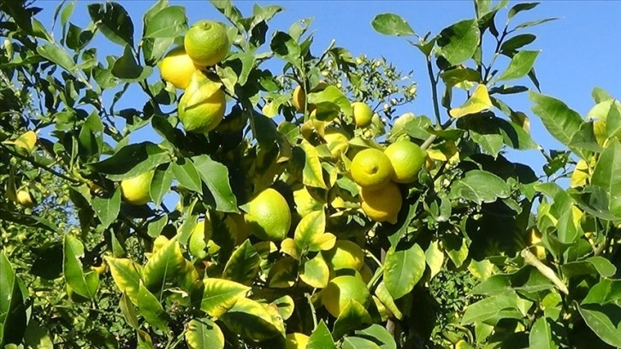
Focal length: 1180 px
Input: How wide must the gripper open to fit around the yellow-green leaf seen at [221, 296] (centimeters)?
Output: ~4.5 cm.
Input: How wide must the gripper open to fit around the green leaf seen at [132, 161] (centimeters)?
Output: ~4.3 cm.
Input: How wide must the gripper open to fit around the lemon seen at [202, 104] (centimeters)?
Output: ~6.4 cm.
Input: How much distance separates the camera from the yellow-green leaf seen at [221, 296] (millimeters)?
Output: ~1511 mm.
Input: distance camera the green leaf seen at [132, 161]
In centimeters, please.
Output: ~165.2 cm.
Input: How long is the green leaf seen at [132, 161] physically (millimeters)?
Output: ~107 mm.
